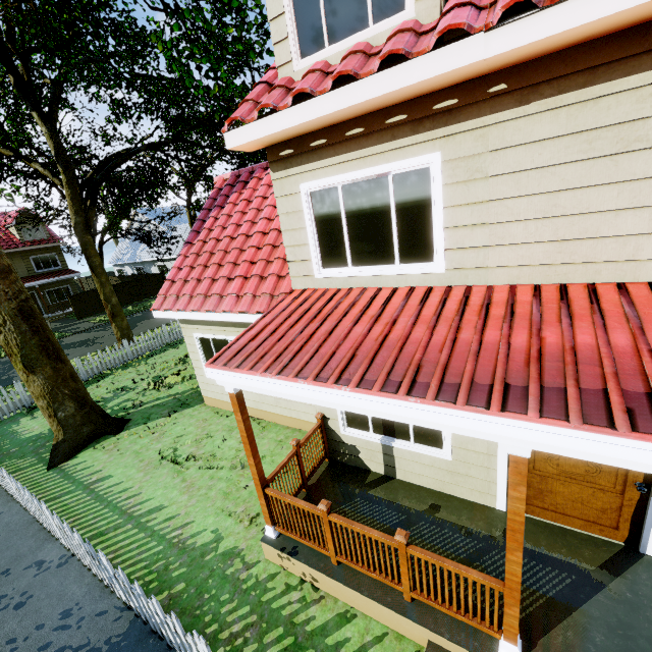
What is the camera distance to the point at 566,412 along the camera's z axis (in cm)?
224

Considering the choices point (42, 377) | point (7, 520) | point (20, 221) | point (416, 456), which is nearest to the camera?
point (416, 456)

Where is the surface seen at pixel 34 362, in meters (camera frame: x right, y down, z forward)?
(-7.48, 0.93, 8.36)

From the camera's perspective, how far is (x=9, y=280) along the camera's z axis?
804 cm

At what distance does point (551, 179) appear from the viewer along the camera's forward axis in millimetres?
3316

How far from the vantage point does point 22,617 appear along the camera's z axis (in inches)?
199

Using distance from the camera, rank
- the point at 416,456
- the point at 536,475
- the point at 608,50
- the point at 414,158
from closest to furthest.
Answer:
the point at 608,50 → the point at 414,158 → the point at 536,475 → the point at 416,456

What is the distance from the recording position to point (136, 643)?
4484 millimetres

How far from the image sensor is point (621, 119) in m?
2.92

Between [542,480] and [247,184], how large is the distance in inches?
376

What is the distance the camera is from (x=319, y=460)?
632 cm

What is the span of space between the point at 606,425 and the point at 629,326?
1.21 m

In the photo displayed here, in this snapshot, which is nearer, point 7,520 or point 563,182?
point 563,182

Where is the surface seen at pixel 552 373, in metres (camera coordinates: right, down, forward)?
(1.78, 0.37, 2.56)

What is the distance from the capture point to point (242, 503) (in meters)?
6.35

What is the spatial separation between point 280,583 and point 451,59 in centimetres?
683

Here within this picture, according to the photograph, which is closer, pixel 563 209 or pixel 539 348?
pixel 539 348

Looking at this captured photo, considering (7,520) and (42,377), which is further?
(42,377)

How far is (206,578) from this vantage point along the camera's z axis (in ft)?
16.9

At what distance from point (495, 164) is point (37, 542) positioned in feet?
32.7

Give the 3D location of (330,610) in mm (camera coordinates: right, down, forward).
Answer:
(63, 3883, 4445)

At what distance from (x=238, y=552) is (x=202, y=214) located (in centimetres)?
859

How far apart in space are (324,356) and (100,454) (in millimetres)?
8379
